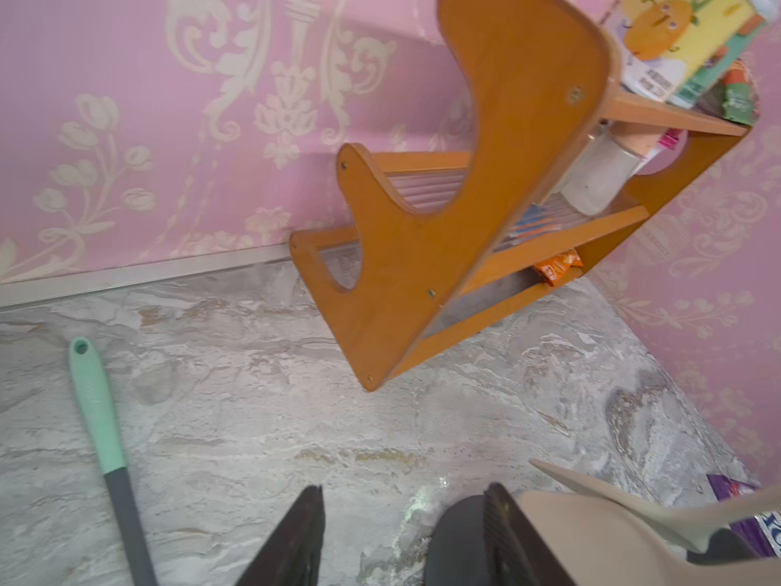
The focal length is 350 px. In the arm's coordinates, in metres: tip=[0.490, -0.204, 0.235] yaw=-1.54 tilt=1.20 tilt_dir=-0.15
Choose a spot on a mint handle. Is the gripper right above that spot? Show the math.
Mint handle: pixel (90, 380)
Going straight down, the gripper lands at: (280, 569)
Offset right in the picture ≈ -0.163 m
Offset up in the picture ≈ 0.104 m
Picture right, in the arm's axes = (cos(yaw), sin(yaw)) = (cos(-1.54), sin(-1.54)) = (0.031, -1.000)
Picture up, in the arm's axes = (-sin(yaw), cos(yaw)) = (1.000, 0.031)
Move = offset right · picture right + offset up · picture up = -0.163 · (0.031, -1.000) + 0.104 · (1.000, 0.031) = (0.099, 0.166) m
New position = tip + move = (0.490, -0.204) + (0.099, 0.166) = (0.589, -0.038) m
Length of the move = √(0.099² + 0.166²) = 0.193 m
Lined up (within 0.02 m)? 0.193 ≥ 0.02, so no
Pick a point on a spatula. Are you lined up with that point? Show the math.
Spatula: pixel (688, 526)
Going straight down, the gripper lands at: (280, 569)
Offset right in the picture ≈ 0.172 m
Offset up in the picture ≈ 0.009 m
Picture right, in the arm's axes = (cos(yaw), sin(yaw)) = (cos(-1.54), sin(-1.54)) = (0.031, -1.000)
Picture up, in the arm's axes = (-sin(yaw), cos(yaw)) = (1.000, 0.031)
Move = offset right · picture right + offset up · picture up = 0.172 · (0.031, -1.000) + 0.009 · (1.000, 0.031) = (0.014, -0.172) m
New position = tip + move = (0.490, -0.204) + (0.014, -0.172) = (0.504, -0.376) m
Length of the move = √(0.014² + (-0.172)²) = 0.173 m
Lined up (within 0.02 m)? 0.173 ≥ 0.02, so no
